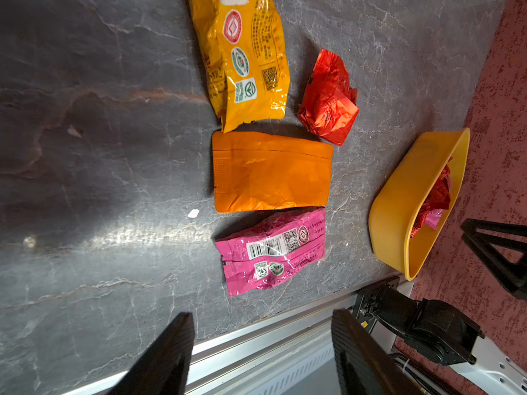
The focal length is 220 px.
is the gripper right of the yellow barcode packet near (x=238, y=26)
Yes.

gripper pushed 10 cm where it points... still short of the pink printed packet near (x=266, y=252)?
No.

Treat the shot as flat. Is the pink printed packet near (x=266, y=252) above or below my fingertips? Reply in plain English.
In the shot, the pink printed packet near (x=266, y=252) is above the fingertips.

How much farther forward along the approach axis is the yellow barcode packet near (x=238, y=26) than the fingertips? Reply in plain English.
The forward offset of the yellow barcode packet near (x=238, y=26) from the gripper's fingertips along the tool axis is 8.9 cm.

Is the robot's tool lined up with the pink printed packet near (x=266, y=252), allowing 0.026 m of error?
No.

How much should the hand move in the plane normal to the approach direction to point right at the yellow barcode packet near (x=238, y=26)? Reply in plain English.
Aligning the claw with the yellow barcode packet near (x=238, y=26) in the gripper frame takes 1.4 cm left and 11.1 cm up.

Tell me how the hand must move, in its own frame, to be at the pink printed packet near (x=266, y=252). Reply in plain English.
Using the gripper's own axes, the move from the fingertips to the pink printed packet near (x=266, y=252) is 0.3 cm right, 3.7 cm down and 8.5 cm forward.

